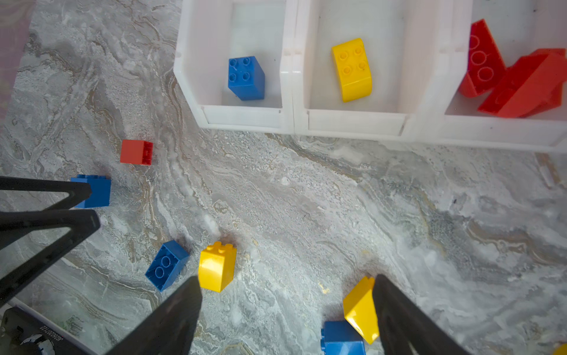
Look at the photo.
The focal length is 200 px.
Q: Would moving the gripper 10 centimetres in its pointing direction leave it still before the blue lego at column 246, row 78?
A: yep
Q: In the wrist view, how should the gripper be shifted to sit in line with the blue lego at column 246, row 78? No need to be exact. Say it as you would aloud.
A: left by four centimetres and up by eight centimetres
